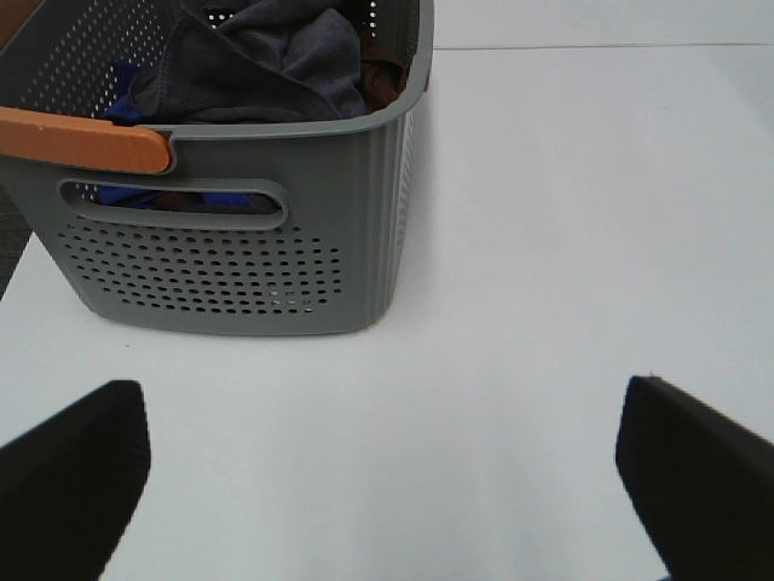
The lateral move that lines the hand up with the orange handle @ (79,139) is 0.14 metres to the left.
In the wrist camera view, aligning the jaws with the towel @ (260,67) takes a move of 0.08 metres to the left and 0.05 metres up.
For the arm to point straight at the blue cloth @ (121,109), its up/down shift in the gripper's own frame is 0.02 metres up.
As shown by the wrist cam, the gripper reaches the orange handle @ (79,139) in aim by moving up.
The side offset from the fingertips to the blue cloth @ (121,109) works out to 0.20 metres to the left.
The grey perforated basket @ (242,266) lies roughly 0.26 metres from the fingertips.
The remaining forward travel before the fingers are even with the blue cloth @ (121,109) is 0.39 metres.
